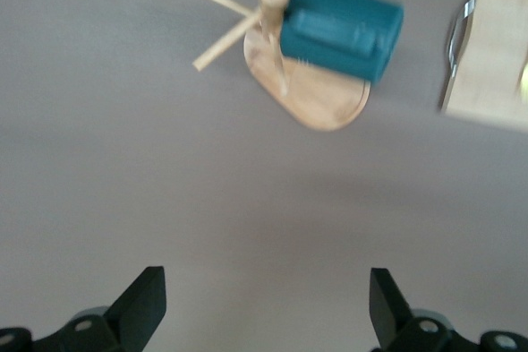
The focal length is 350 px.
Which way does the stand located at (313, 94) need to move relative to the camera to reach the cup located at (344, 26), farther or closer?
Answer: closer
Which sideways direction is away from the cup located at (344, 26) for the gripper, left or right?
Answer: left
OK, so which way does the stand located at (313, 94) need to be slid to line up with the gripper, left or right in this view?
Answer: left
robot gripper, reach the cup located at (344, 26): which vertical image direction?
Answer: up
